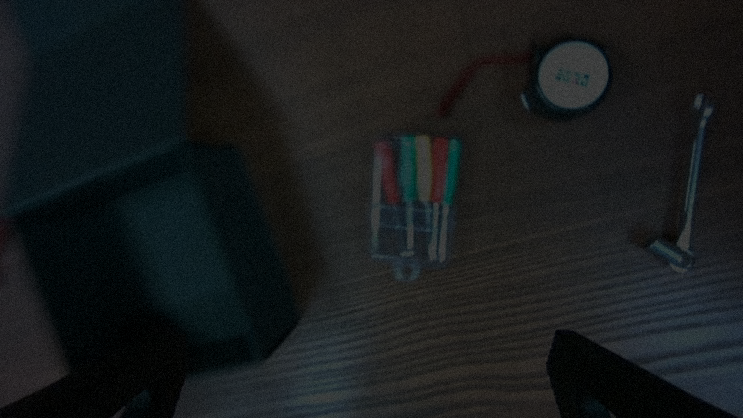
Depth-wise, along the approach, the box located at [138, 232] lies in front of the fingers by 268 mm.
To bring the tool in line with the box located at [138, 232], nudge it left.
